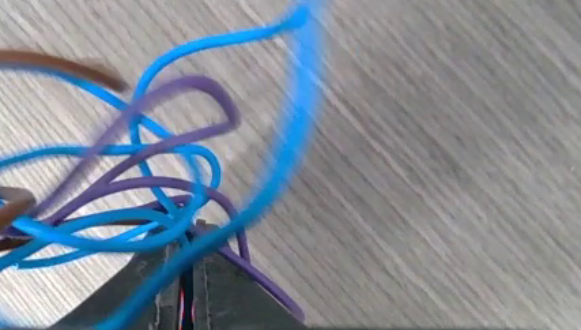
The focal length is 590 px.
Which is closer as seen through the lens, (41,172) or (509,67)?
(509,67)

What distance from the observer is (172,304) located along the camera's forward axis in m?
0.09

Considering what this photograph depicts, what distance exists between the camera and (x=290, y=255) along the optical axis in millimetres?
173

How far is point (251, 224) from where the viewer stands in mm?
172

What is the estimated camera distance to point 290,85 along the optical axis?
16.6 cm

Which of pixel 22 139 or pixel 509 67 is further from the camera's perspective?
pixel 22 139

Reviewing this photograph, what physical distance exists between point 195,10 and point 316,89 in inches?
1.63

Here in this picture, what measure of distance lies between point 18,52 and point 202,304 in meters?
0.13

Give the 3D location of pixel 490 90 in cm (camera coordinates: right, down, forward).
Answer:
(5.0, -1.9, 15.9)

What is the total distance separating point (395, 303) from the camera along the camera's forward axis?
0.17 meters

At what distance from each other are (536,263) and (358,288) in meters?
0.05

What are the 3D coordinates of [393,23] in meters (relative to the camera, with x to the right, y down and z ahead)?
(0.026, -0.037, 0.160)

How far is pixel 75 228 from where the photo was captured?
0.17m

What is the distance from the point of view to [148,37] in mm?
170

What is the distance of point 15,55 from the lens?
0.18m

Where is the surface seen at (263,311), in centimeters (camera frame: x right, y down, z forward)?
(-0.4, 2.2, 8.7)

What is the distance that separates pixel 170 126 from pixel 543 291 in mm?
111

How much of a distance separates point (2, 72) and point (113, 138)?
4.5 centimetres

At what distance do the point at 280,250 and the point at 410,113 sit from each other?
0.05 meters

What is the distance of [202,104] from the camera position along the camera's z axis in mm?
170
